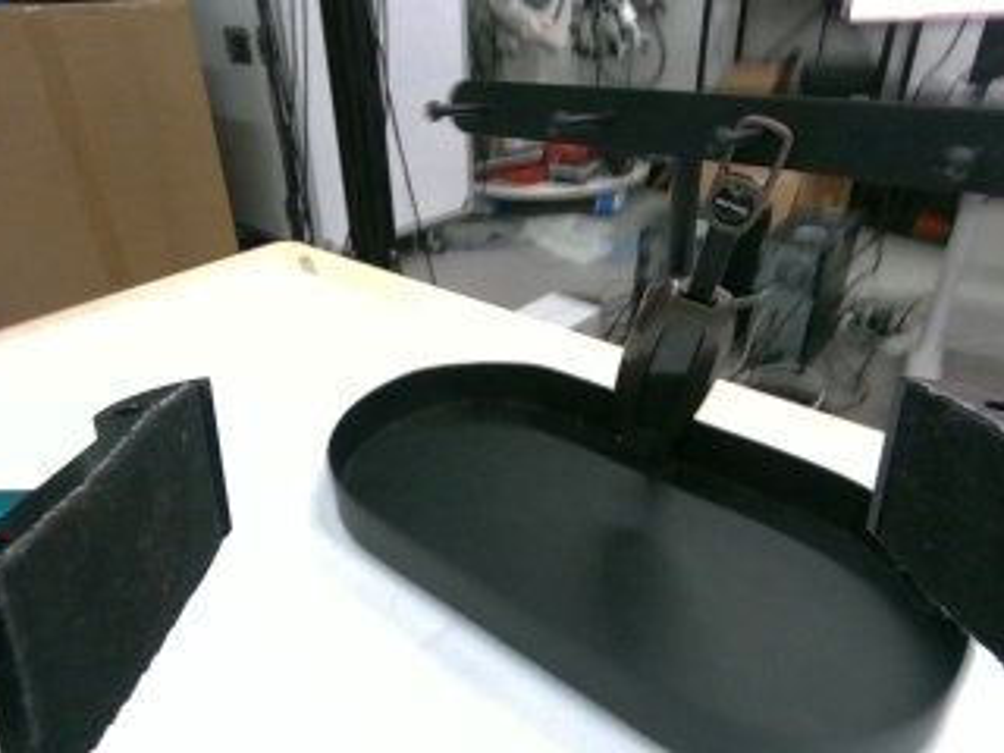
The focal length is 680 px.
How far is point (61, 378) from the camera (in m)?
0.495
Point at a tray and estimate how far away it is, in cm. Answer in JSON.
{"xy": [682, 575], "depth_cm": 30.4}
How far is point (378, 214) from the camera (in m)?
1.475
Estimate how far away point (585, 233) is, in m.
2.701
